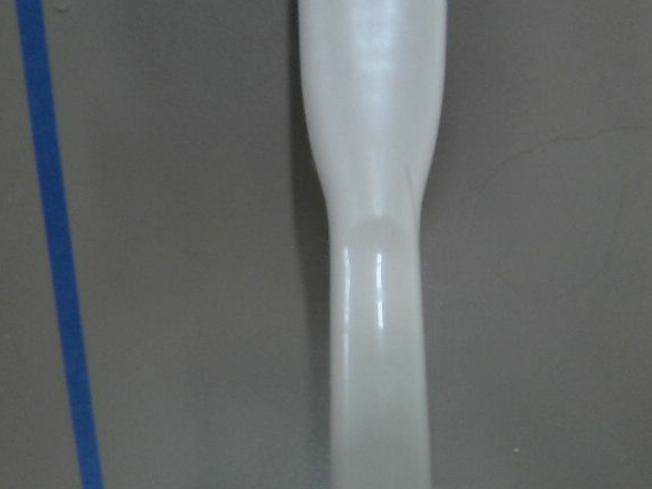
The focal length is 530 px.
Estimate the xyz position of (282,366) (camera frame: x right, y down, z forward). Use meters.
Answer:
(-0.019, 0.054, 0.238)

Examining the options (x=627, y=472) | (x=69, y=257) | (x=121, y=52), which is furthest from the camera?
(x=627, y=472)

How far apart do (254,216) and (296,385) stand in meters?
0.079

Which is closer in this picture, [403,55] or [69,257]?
[403,55]

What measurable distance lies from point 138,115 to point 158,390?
121 mm

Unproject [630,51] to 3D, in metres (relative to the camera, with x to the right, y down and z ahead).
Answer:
(0.120, -0.076, 0.206)

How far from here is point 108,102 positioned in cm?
20.8

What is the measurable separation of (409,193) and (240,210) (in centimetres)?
9.3

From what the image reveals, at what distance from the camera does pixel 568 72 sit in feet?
0.682

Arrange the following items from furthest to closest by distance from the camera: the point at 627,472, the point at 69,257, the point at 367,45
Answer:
1. the point at 627,472
2. the point at 69,257
3. the point at 367,45

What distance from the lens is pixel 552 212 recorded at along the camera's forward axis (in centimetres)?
22.2

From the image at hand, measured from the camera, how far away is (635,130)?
214mm

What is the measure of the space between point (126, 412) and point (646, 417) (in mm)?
240

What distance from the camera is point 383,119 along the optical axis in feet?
0.482

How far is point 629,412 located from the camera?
0.247m

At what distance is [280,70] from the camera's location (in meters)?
0.206

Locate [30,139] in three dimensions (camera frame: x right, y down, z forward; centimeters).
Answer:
(-11.8, -4.2, 21.1)

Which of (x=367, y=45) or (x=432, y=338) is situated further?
(x=432, y=338)

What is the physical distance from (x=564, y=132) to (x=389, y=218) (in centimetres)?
11.2

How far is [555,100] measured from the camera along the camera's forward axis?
21.0 cm

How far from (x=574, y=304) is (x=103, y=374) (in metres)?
0.210

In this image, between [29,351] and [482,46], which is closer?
[482,46]

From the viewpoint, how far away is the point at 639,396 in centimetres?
24.5
